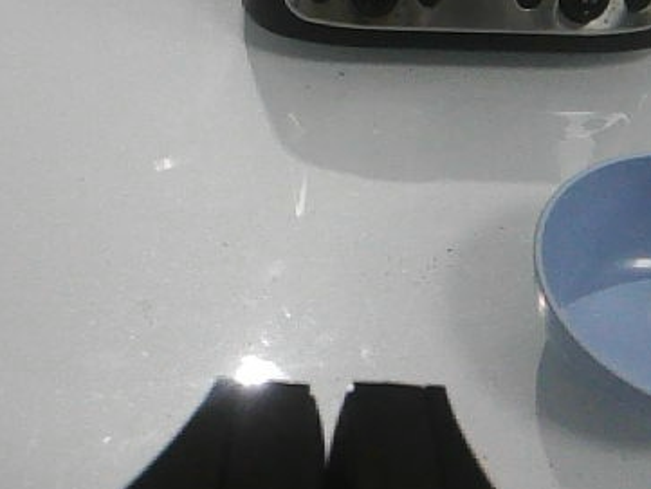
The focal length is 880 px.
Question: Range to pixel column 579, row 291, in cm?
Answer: 41 cm

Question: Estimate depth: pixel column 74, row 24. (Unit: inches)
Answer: 21 in

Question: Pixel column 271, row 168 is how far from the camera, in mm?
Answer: 470 mm

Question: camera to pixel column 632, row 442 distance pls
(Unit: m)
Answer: 0.37 m

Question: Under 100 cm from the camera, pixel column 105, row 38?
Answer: yes

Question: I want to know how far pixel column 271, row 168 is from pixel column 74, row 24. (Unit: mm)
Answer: 173 mm

